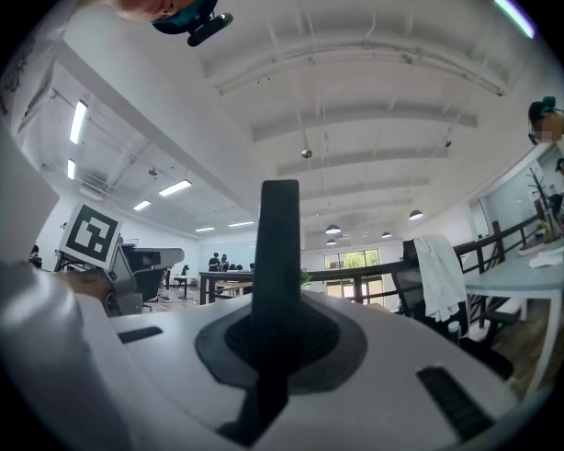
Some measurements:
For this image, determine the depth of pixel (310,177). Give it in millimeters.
Roughly 4056 millimeters.
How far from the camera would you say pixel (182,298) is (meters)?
I'd estimate 3.522 meters.
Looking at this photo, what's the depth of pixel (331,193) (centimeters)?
Its depth is about 465.7 centimeters.
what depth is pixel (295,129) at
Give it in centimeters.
Depth: 232.2 centimeters.
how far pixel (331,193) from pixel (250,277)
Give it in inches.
That's roughly 169.0 inches.
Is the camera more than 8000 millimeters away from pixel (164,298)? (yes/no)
no
